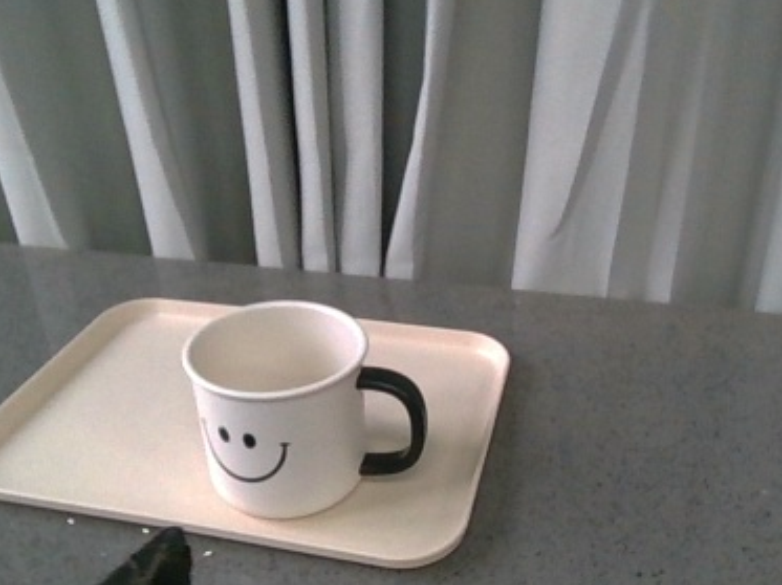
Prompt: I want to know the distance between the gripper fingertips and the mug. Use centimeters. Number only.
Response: 30.2

